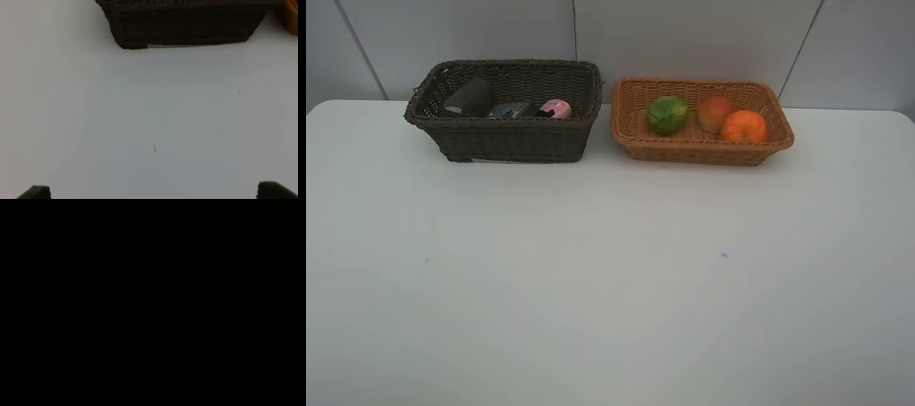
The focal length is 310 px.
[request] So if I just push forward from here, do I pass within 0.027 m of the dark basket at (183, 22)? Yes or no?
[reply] No
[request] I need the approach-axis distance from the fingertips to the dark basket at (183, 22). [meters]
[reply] 0.42 m
